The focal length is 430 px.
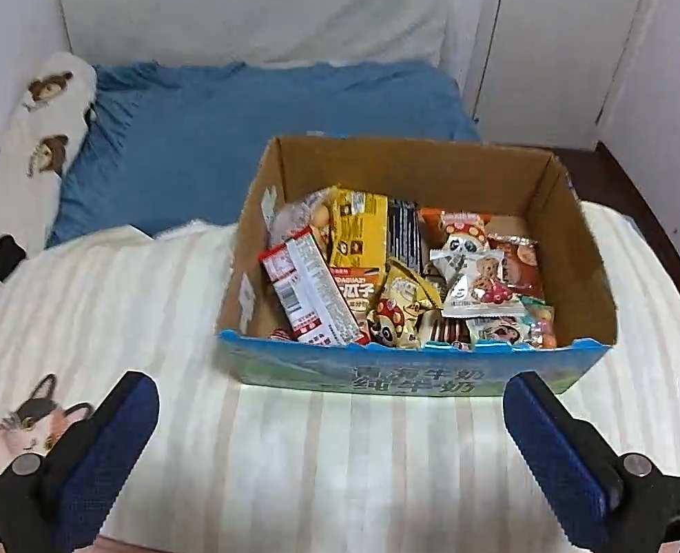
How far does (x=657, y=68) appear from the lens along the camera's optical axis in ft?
5.614

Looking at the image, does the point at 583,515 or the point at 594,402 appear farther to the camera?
the point at 594,402

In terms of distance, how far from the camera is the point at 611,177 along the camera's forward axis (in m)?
2.349

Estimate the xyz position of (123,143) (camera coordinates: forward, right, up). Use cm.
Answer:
(119.9, -69.5, 42.2)

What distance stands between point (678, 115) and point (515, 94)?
40.55 inches

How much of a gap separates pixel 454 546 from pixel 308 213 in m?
0.382

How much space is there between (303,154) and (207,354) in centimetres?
26.3

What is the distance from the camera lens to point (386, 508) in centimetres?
34.9

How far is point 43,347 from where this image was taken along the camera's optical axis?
412mm

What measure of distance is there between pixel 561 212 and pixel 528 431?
0.424 meters

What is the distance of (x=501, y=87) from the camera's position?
89.12 inches

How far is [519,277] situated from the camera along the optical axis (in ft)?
1.590

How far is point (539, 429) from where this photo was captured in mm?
99

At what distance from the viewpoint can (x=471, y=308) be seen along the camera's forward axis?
1.361ft

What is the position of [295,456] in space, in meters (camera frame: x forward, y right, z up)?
(0.378, -0.042, -0.171)

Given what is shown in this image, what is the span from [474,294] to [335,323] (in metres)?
0.142

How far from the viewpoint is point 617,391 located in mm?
396

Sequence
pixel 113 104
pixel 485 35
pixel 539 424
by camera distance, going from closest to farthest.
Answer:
pixel 539 424, pixel 113 104, pixel 485 35

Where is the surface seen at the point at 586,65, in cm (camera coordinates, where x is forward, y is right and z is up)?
(207.3, 152.9, 127.4)

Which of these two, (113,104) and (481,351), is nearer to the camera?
(481,351)

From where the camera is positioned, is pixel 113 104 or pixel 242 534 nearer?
pixel 242 534

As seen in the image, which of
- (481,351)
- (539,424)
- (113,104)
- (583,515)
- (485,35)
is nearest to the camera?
(583,515)

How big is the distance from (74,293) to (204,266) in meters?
0.172
